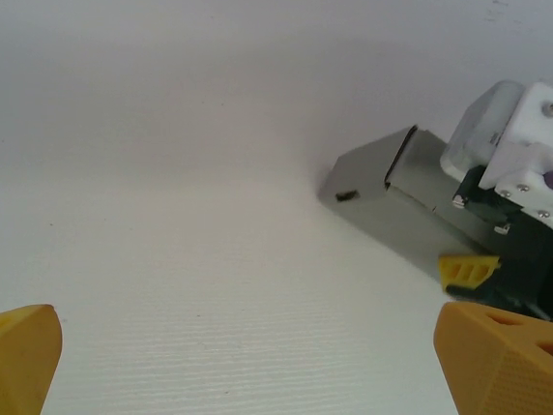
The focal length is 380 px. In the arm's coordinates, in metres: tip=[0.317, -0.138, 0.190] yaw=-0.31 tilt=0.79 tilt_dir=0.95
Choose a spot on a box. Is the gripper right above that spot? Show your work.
Box: pixel (389, 189)
Going straight down, the gripper lands at: (170, 303)
Gap right in the picture ≈ 0.109 m
Gap up in the picture ≈ 0.064 m
Picture right, in the arm's axes = (cos(yaw), sin(yaw)) = (cos(-0.31), sin(-0.31)) = (0.952, -0.305)
Picture up, in the arm's axes = (-sin(yaw), cos(yaw)) = (0.305, 0.952)
Move = gap right × picture right + gap up × picture up = 0.109 × (0.952, -0.305) + 0.064 × (0.305, 0.952) = (0.123, 0.028) m
Target = tip + move = (0.317, -0.138) + (0.123, 0.028) = (0.440, -0.110) m
Distance to move = √(0.123² + 0.028²) = 0.126 m
Lined up (within 0.02 m)? 0.126 ≥ 0.02, so no
